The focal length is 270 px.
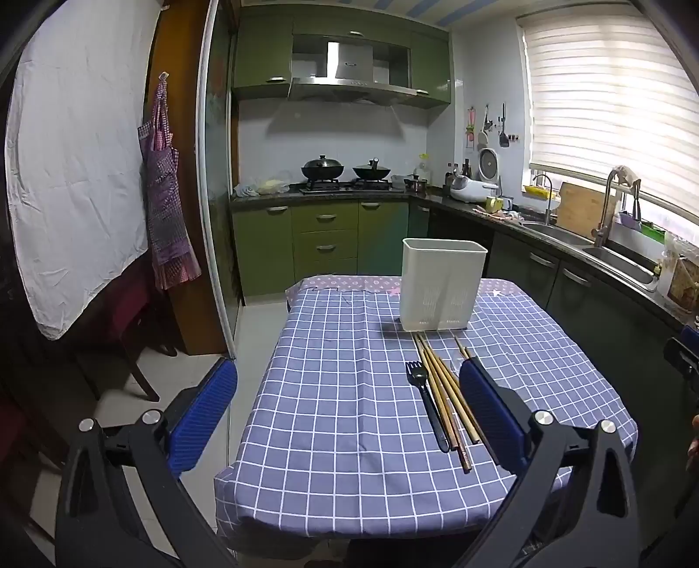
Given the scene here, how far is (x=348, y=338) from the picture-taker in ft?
1.52

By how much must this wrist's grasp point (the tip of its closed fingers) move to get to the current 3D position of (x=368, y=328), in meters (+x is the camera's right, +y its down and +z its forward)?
(0.039, 0.043, 0.360)

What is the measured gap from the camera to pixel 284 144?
78.51 inches

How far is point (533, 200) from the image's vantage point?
1369mm

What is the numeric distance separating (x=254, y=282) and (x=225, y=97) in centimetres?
138.4

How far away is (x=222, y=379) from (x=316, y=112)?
2.40m

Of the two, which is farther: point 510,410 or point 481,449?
point 481,449

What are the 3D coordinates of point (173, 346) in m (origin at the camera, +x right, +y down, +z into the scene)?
(-1.086, 0.377, 1.398)

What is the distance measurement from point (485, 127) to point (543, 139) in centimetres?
52.5

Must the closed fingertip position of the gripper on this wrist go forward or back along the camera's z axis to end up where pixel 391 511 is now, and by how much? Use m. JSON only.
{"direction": "forward", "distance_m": 0.062}

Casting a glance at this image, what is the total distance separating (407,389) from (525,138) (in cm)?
183.7

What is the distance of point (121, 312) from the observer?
89.3 centimetres

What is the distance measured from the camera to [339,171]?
6.212 feet

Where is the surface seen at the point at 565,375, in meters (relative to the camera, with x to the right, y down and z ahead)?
(0.383, 0.156, 0.336)

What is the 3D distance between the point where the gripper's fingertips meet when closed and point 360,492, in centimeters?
19.5

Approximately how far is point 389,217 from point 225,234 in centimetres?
116.0

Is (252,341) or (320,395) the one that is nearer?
(320,395)

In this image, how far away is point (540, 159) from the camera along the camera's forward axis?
1.29 meters

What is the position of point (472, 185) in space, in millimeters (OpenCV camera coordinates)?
(826, -663, 1541)

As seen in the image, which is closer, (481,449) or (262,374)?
(481,449)

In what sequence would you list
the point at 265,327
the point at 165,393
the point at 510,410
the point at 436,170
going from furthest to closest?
the point at 436,170, the point at 265,327, the point at 165,393, the point at 510,410

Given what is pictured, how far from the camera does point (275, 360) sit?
1.335 feet

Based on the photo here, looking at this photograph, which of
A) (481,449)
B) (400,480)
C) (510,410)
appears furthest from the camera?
(481,449)

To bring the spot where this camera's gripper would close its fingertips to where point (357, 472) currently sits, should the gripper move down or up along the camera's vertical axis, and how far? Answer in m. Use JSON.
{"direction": "down", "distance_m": 0.164}

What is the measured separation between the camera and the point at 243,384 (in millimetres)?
1258

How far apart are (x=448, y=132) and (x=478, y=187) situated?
31.36 inches

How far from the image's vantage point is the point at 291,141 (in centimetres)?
199.9
